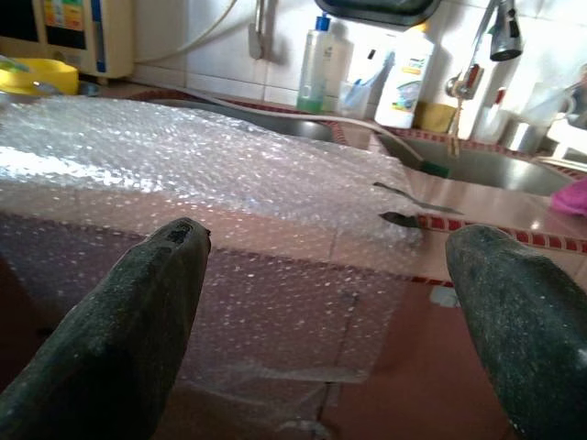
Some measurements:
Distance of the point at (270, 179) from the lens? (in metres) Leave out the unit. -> 0.394
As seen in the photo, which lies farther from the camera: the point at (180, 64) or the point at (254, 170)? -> point at (180, 64)
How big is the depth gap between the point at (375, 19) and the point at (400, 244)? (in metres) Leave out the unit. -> 0.405
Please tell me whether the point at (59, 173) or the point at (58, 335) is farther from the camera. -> point at (59, 173)
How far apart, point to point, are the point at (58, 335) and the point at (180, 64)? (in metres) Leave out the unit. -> 0.921
